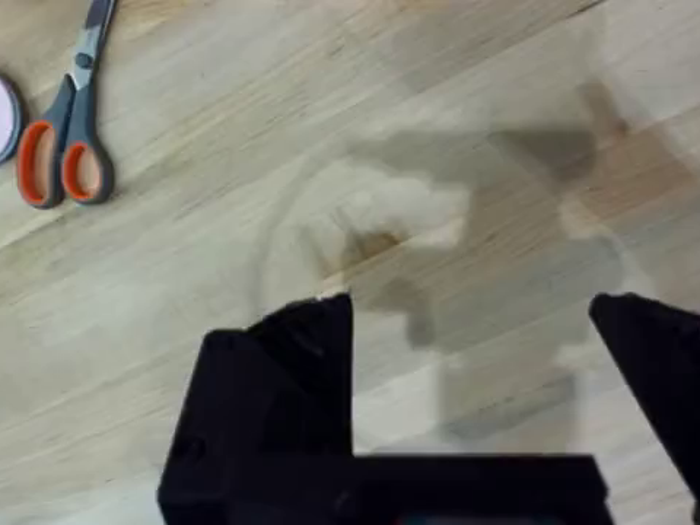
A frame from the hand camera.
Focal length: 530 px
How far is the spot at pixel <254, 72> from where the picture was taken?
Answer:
about 40cm
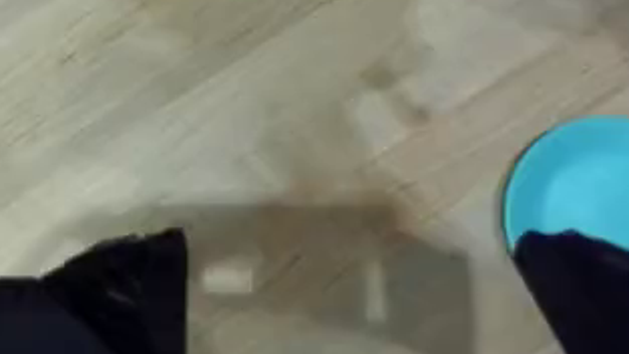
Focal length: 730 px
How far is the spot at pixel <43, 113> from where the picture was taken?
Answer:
about 41cm
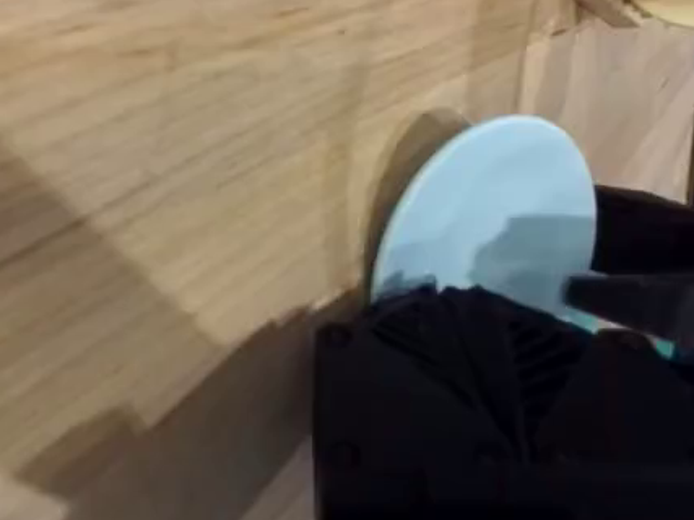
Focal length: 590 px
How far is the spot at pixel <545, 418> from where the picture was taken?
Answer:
about 14cm
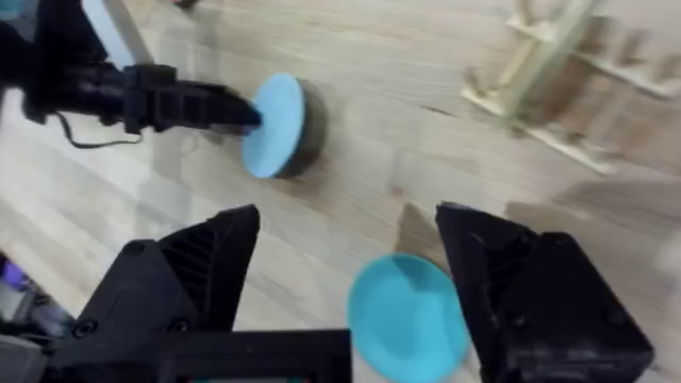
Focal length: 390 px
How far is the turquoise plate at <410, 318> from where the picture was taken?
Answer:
about 36cm
